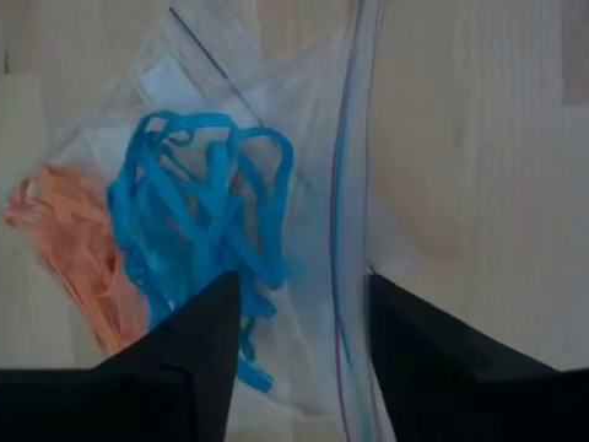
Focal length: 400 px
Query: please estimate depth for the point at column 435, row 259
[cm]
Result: 19.1
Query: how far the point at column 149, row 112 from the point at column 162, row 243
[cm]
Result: 6.9
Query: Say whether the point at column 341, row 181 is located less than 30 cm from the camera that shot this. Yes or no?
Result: yes
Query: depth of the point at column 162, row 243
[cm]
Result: 18.1
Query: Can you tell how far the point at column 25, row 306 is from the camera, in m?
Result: 0.225
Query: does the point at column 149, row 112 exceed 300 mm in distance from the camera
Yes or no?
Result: no
